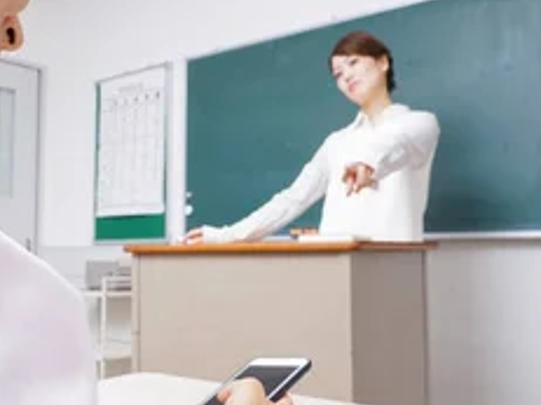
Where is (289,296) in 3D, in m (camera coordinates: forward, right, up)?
(1.62, 0.05, -0.24)

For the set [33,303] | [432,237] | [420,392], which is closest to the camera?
[33,303]

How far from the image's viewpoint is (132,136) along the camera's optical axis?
328 cm

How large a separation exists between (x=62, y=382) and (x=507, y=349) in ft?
6.68

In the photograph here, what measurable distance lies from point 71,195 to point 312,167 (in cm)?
192

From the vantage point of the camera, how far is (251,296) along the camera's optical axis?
1693 millimetres

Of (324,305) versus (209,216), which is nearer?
(324,305)

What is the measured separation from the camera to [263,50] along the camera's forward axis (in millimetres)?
2726

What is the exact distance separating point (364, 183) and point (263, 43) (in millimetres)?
1159

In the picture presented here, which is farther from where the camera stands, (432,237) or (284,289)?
(432,237)

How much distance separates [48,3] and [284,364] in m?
3.53

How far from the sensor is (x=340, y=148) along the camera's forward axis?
213cm

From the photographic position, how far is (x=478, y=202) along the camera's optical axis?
2128mm

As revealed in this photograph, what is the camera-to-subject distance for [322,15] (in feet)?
8.52

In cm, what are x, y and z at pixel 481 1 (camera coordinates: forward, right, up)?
(216, 71, 68)

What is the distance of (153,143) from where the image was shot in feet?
10.5

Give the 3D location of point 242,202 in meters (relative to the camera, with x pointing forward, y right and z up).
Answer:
(2.75, -0.12, 0.00)

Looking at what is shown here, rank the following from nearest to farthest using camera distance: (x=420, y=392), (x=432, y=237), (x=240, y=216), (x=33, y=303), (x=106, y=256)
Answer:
1. (x=33, y=303)
2. (x=420, y=392)
3. (x=432, y=237)
4. (x=240, y=216)
5. (x=106, y=256)

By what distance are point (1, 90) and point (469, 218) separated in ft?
9.14

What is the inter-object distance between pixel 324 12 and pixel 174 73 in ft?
2.84

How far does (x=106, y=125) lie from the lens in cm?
341

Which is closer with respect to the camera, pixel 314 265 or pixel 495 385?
pixel 314 265

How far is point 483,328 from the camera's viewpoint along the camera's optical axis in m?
2.12
